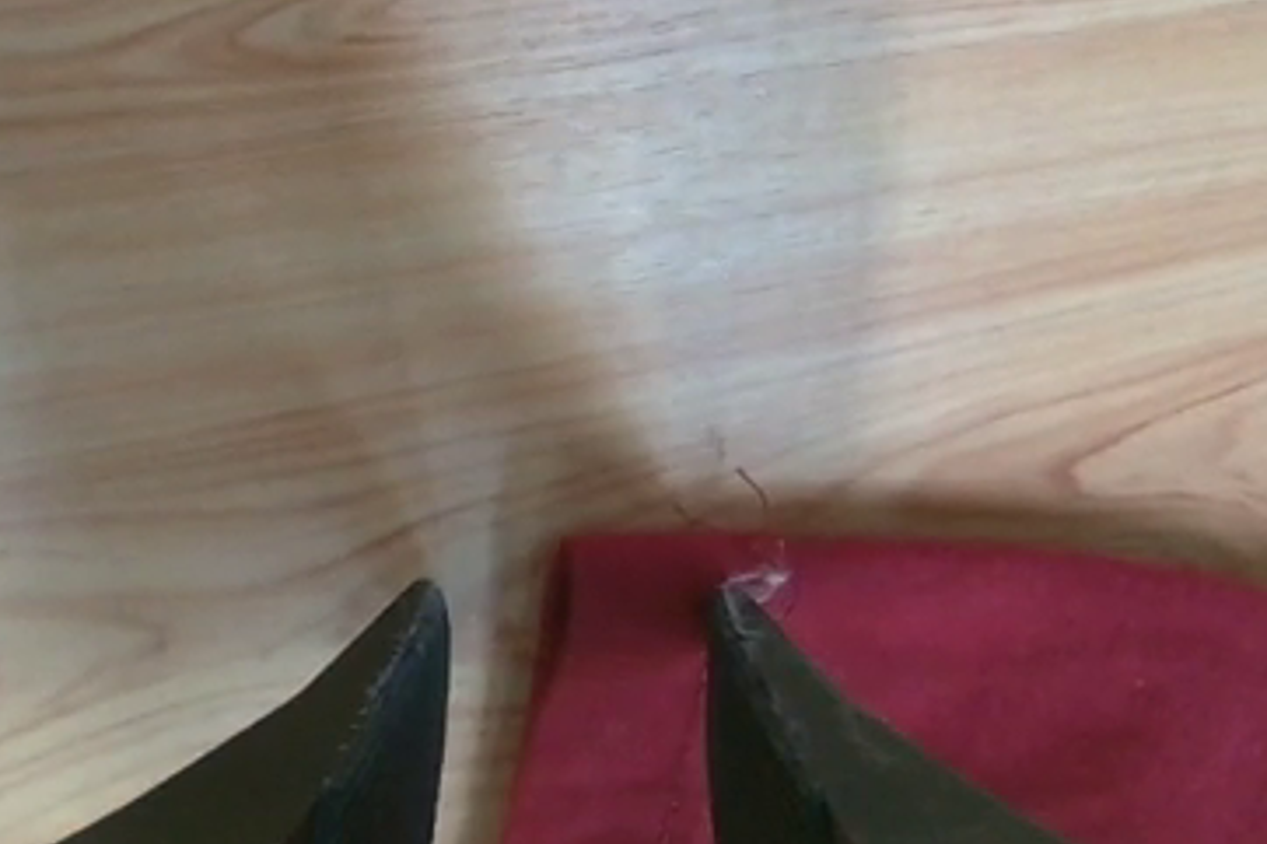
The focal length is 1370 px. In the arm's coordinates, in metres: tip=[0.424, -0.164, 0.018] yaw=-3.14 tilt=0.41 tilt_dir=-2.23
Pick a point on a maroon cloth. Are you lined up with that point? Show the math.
Maroon cloth: pixel (1240, 740)
Where the gripper would land: (565, 603)
Gap right in the image ≈ 0.093 m
Gap up in the image ≈ -0.036 m
Image right, in the arm's axes = (cos(yaw), sin(yaw)) = (cos(-3.14), sin(-3.14)) = (-1.000, -0.002)
Image up, in the arm's axes = (-sin(yaw), cos(yaw)) = (0.002, -1.000)
Move = gap right × image right + gap up × image up = 0.093 × (-1.000, -0.002) + (-0.036) × (0.002, -1.000) = (-0.093, 0.036) m
Goal = tip + move = (0.424, -0.164) + (-0.093, 0.036) = (0.331, -0.128) m
Length of the move = √((-0.093)² + 0.036²) = 0.100 m
Lined up (within 0.02 m)? 0.100 ≥ 0.02, so no
